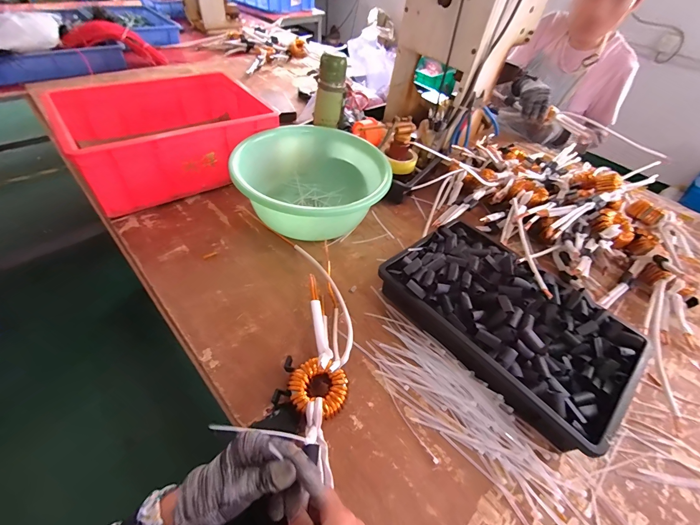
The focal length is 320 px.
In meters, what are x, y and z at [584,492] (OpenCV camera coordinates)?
(0.287, 0.282, 0.397)

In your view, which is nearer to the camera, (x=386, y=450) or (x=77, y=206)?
(x=386, y=450)

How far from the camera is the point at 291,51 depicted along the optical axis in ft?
4.228

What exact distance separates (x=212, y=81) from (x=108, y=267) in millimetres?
1047

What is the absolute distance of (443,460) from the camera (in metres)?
0.406

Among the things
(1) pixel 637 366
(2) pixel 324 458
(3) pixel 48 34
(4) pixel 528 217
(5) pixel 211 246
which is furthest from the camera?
(3) pixel 48 34

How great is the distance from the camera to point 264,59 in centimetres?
124.4

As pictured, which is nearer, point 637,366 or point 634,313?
point 637,366

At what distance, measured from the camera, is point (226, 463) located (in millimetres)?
292

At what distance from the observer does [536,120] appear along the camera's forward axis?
3.099 feet

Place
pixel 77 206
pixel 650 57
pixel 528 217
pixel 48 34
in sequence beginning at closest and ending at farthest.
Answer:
pixel 528 217
pixel 48 34
pixel 77 206
pixel 650 57

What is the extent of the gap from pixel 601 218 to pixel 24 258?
6.121 ft

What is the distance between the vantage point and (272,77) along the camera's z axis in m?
1.202

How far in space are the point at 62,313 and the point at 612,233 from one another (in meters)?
1.840

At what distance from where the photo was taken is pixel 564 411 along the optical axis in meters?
0.410

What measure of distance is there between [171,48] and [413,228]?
1.308 metres

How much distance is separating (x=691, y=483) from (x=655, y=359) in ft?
0.564

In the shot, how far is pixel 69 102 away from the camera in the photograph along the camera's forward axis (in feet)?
2.051

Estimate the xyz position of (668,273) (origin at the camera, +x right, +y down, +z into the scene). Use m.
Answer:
(0.602, 0.022, 0.616)

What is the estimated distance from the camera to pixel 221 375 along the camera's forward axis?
0.435 m

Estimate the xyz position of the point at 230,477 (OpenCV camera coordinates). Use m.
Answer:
(-0.107, 0.191, 0.282)

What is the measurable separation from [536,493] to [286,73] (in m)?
1.397

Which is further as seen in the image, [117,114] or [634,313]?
[117,114]
